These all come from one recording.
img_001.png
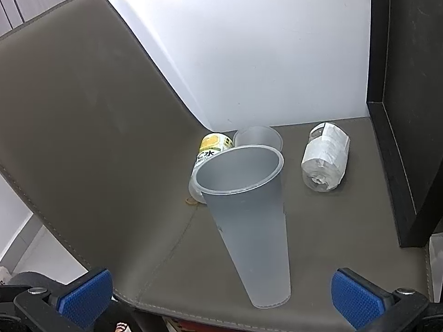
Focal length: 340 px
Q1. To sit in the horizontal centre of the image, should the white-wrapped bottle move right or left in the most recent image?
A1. left

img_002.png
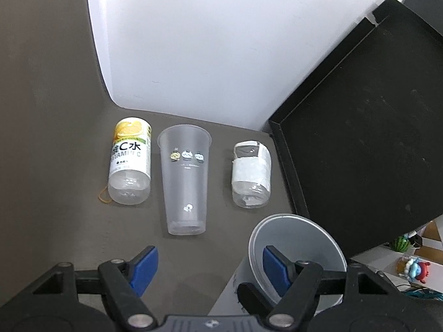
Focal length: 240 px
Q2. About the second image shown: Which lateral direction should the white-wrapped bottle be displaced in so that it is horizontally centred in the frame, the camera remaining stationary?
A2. right

